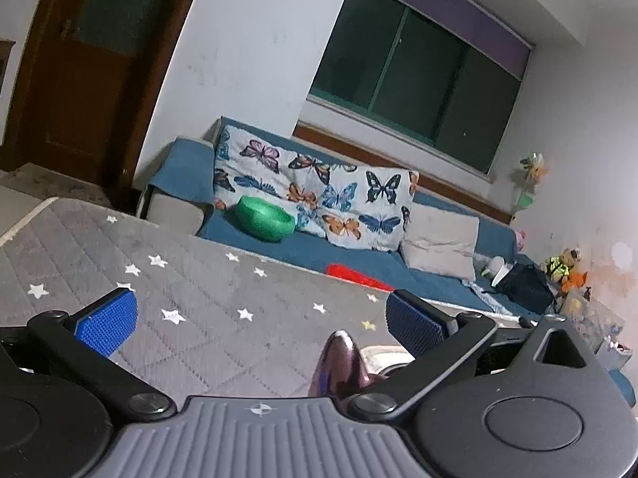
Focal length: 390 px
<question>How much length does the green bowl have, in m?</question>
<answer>0.27 m.</answer>
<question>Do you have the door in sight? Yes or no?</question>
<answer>Yes.</answer>
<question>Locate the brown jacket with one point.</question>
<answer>Not in view.</answer>
